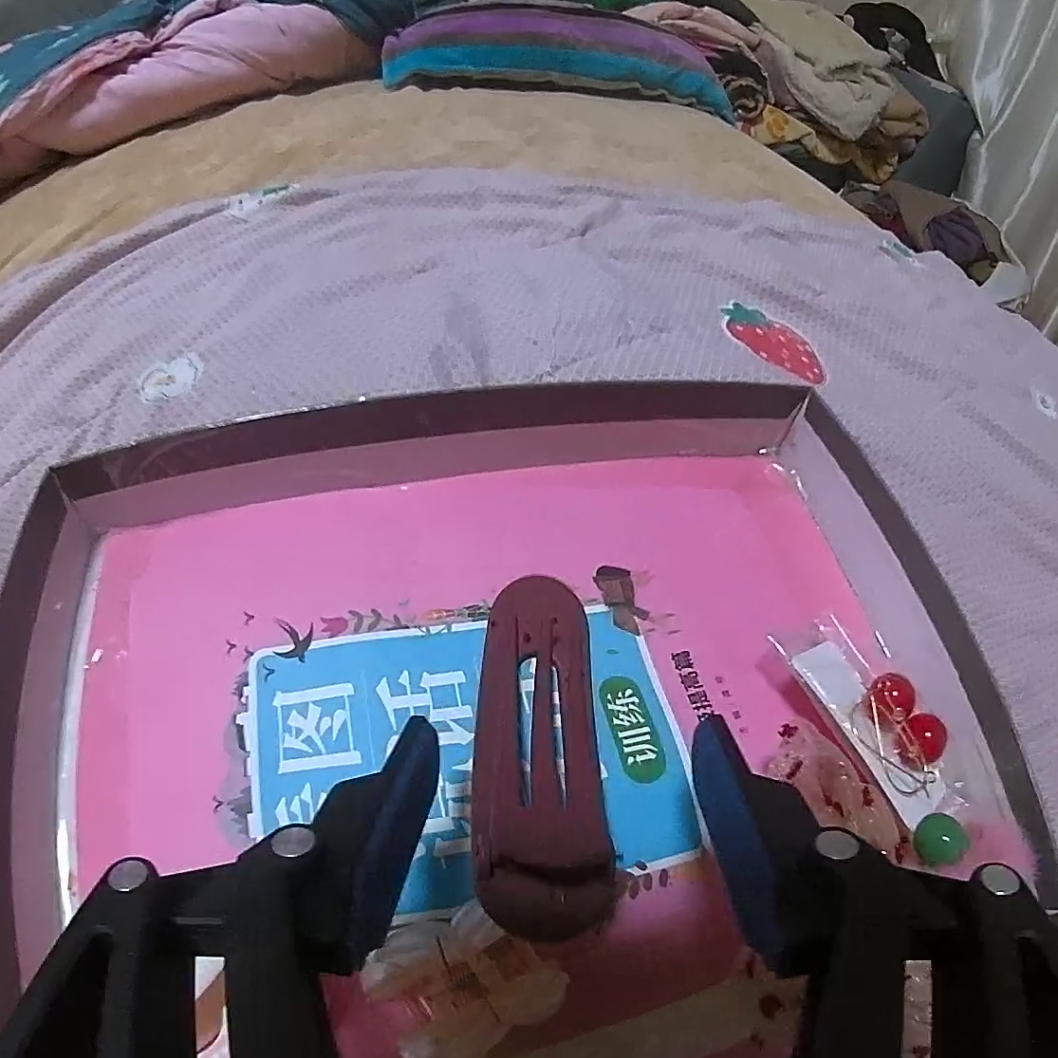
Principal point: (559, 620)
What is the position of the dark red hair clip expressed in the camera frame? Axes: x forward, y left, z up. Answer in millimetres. (148, 6, -43)
